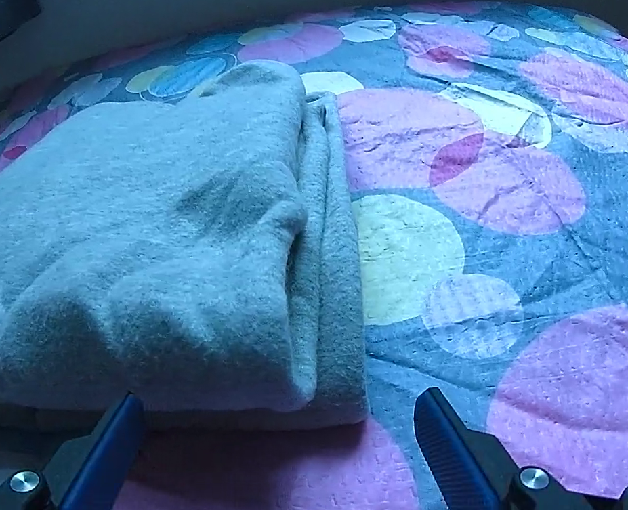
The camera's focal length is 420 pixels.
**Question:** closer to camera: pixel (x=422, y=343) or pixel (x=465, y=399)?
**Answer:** pixel (x=465, y=399)

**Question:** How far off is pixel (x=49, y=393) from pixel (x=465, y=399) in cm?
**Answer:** 16.5

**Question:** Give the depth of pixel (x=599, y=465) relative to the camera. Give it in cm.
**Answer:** 12.0

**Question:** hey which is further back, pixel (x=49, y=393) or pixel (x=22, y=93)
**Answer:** pixel (x=22, y=93)

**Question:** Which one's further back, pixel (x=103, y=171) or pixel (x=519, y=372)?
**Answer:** pixel (x=103, y=171)

